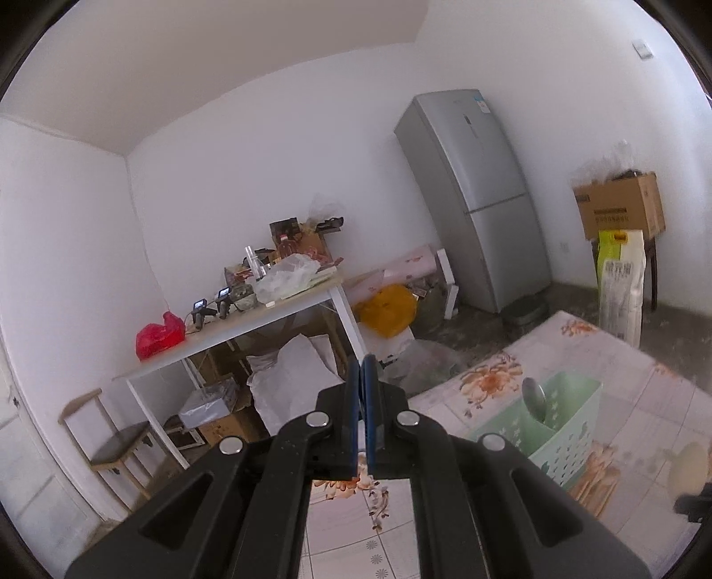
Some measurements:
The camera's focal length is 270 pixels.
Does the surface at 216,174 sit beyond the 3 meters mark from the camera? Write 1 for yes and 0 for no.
0
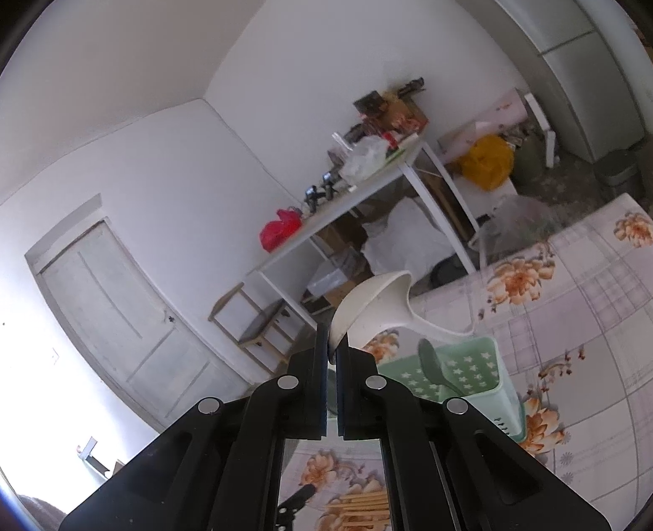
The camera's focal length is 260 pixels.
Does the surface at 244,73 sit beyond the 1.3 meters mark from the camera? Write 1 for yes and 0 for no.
1
